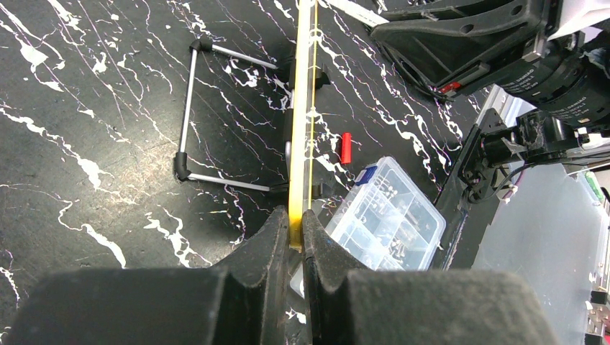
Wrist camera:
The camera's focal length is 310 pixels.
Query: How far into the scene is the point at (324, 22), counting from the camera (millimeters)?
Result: 437 mm.
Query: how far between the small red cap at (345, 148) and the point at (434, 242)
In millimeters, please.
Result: 168 mm.
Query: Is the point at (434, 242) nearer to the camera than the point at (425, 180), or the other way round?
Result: The point at (434, 242).
